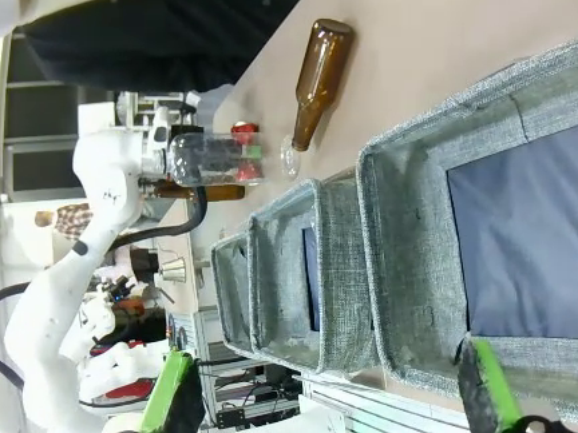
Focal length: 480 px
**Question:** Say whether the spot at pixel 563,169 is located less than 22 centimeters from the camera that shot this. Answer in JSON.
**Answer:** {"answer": false}

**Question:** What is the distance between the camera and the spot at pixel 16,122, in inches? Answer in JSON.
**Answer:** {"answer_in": 194.6}

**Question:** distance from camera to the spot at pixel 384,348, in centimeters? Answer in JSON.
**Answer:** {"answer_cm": 43.0}

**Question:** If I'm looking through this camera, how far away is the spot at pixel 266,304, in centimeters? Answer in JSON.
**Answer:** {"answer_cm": 77.1}

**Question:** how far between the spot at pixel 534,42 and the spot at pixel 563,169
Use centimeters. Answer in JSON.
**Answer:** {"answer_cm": 10.9}

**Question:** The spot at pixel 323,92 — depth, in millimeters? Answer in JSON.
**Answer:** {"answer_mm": 637}

